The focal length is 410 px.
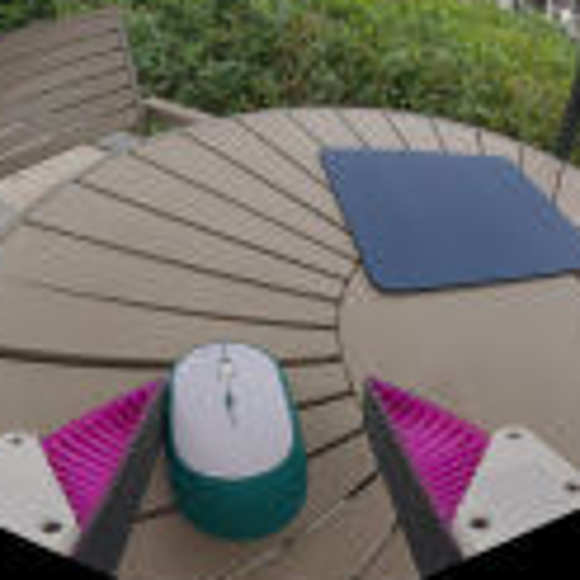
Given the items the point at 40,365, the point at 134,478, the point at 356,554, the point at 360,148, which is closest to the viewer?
the point at 134,478

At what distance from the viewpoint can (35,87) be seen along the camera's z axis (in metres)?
0.614

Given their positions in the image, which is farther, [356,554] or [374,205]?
[374,205]

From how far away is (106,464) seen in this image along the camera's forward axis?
0.332 feet

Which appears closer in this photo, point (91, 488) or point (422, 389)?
point (91, 488)

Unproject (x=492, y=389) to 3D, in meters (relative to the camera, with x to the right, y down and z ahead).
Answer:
(0.121, 0.063, 0.222)

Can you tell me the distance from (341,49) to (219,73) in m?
0.646

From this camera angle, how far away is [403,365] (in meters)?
0.233

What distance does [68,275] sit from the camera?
258mm

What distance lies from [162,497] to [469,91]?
5.106 feet

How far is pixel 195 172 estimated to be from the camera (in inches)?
14.48

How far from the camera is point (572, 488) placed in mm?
74

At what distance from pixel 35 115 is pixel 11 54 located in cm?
14.0

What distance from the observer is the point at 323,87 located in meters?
1.583

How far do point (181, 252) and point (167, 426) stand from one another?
0.537ft

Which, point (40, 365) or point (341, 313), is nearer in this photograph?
point (40, 365)

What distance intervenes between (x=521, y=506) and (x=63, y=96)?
886 mm

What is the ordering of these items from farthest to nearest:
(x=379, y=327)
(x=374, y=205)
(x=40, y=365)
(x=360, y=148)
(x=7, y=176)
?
(x=7, y=176), (x=360, y=148), (x=374, y=205), (x=379, y=327), (x=40, y=365)

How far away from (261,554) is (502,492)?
115mm

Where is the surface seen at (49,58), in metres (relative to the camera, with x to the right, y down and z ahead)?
(-0.476, -0.440, 0.615)

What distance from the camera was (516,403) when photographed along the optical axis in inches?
8.44

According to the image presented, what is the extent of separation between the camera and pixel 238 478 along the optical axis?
13.0 centimetres

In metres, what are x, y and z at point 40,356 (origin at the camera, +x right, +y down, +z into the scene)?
(-0.147, 0.045, 0.213)
